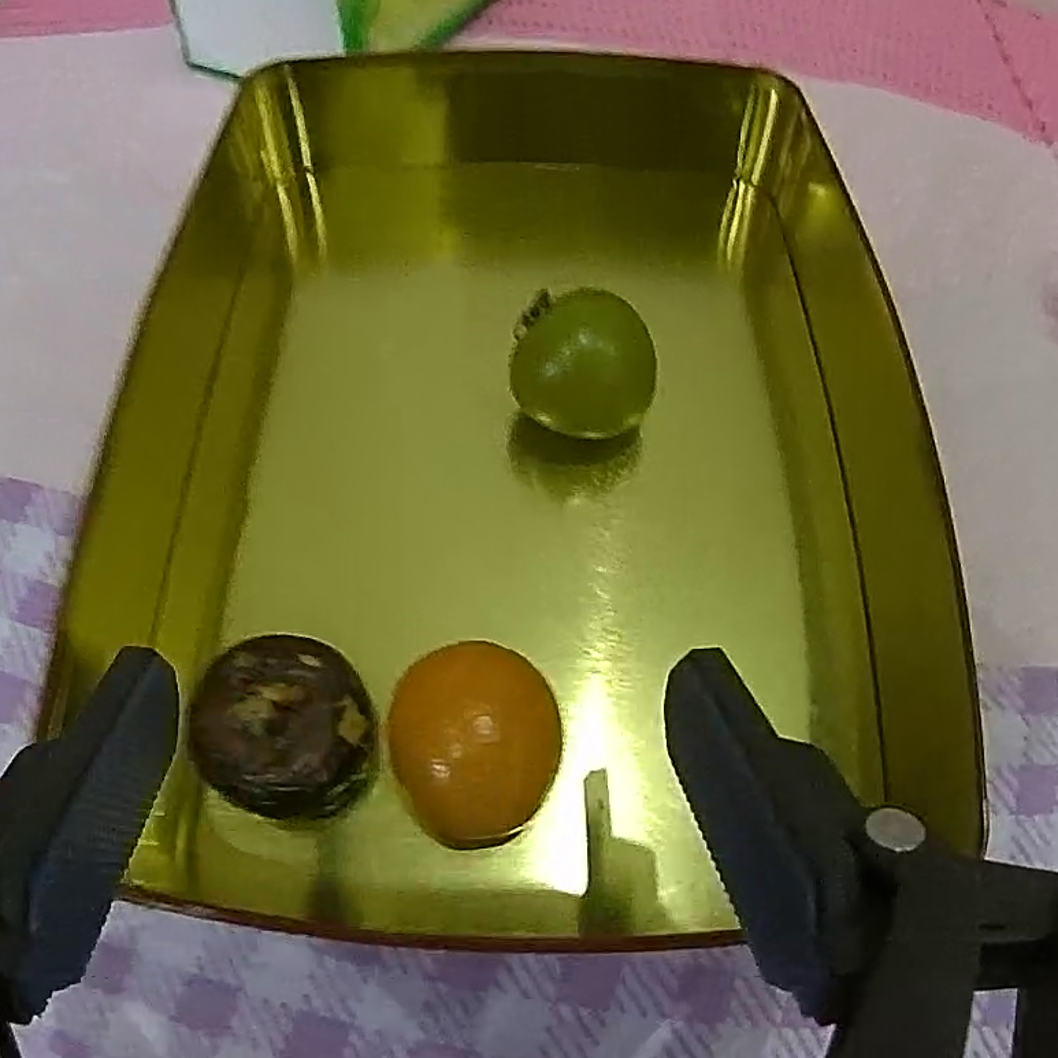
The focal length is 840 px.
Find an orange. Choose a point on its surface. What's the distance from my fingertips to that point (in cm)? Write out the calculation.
Where the fingertips would meet: pixel (416, 655), depth ≈ 13.1 cm
Orange: pixel (475, 743), depth ≈ 14.6 cm
Ahead = object depth - fingertip depth = 14.6 - 13.1 = 1.5 cm
Right of the fingertips ≈ 1.1 cm
Down from the fingertips ≈ 2.1 cm
Straight-line distance = √(ahead² + right² + down²) = √(1.5² + 1.1² + 2.1²) = 2.8 cm
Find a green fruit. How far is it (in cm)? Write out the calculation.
Position in the image: (585, 363)
Edge pixels: (583, 288), (583, 442)
Size in the image = 442 - 288 = 154 px
Physical size ≈ 3.7 cm
Depth = focal length · physical size / size in the image = 840 · 3.7 / 154 = 20.2 cm
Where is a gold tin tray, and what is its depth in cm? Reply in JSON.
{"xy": [906, 388], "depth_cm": 16.2}
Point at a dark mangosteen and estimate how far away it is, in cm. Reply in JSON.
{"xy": [286, 726], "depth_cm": 15.8}
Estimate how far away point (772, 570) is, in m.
0.191
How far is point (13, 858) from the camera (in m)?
0.068
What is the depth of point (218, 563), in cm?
20.1
